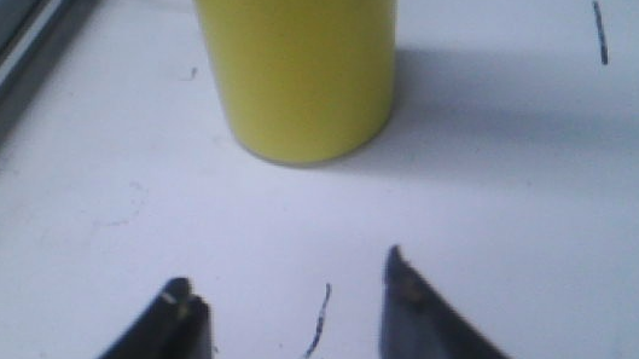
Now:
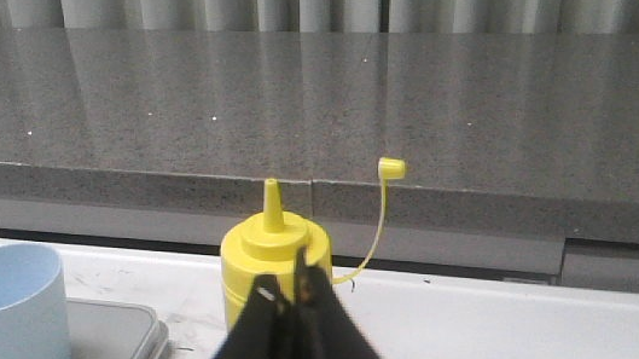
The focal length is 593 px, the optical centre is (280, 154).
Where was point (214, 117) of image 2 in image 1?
out of view
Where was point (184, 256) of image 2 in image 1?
out of view
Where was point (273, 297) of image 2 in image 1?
on the gripper
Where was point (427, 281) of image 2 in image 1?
out of view
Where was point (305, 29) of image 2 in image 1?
out of view
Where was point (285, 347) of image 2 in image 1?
on the gripper
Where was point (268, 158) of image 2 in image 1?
out of view
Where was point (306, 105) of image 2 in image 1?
out of view
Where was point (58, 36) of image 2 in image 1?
out of view
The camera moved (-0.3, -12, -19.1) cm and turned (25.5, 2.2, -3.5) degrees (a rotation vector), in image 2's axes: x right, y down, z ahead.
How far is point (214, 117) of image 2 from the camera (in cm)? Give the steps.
Same point in image 1: out of view, so can't triangulate
Estimated depth ≈ 71.9 cm
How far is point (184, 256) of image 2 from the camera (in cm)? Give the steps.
Same point in image 1: out of view, so can't triangulate
Estimated depth ≈ 61.8 cm
